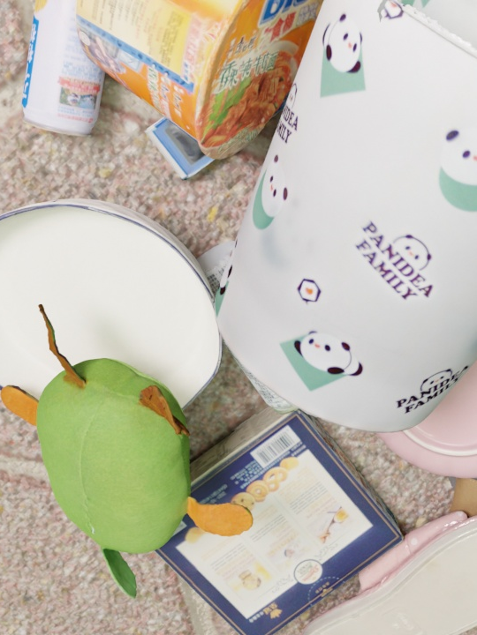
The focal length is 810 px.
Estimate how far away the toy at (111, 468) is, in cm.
61.0
